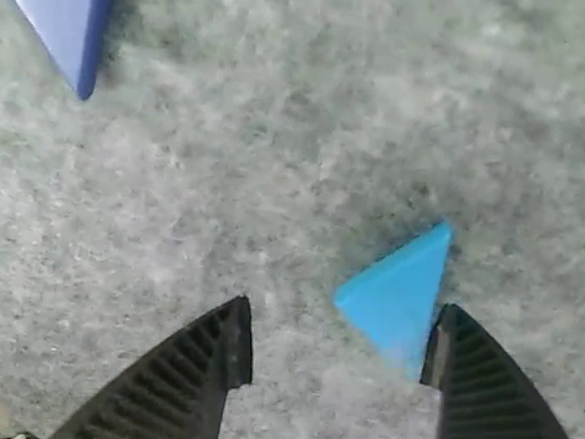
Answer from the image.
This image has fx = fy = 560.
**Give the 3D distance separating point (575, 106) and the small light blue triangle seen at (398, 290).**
2 in

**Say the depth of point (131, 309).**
6 in

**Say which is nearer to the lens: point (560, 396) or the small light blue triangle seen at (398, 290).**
The small light blue triangle seen at (398, 290)

